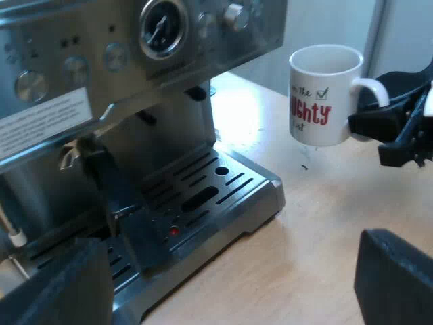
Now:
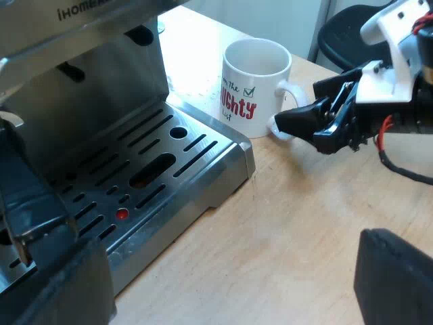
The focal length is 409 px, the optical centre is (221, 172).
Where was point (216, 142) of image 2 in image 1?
[252, 179]
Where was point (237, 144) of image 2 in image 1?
[270, 181]
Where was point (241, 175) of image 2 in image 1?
[272, 207]
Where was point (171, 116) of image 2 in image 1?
[217, 158]
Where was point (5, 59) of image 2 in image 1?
[112, 105]
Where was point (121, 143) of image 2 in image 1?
[176, 177]
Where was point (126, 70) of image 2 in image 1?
[183, 121]
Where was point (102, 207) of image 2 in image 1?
[160, 224]
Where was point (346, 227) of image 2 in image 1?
hidden
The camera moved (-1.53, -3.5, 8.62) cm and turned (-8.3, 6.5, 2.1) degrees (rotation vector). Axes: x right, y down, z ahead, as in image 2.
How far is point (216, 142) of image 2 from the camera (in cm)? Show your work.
In image 1: (252, 179)
Lens distortion: small
Corrected for the turn = (252, 179) rotated by (8.3, -6.5, -2.1) degrees = (205, 119)
Shift in y = 119 - 142 = -23 px
Pixels from centre = 119 - 172 = -53 px
Depth = (focal length · move down - pixels from centre · move ahead) / shift = (409 · (-3.5) - (-53) · 8.62) / (-23) = (-1431.5 - (-456.86)) / (-23) = -974.64 / (-23) = 42.4 cm
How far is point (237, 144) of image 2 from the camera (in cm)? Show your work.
In image 1: (270, 181)
Lens distortion: small
Corrected for the turn = (270, 181) rotated by (8.3, -6.5, -2.1) degrees = (223, 121)
Shift in y = 121 - 144 = -23 px
Pixels from centre = 121 - 172 = -51 px
Depth = (focal length · move down - pixels from centre · move ahead) / shift = (409 · (-3.5) - (-51) · 8.62) / (-23) = (-1431.5 - (-439.62)) / (-23) = -991.88 / (-23) = 43.1 cm
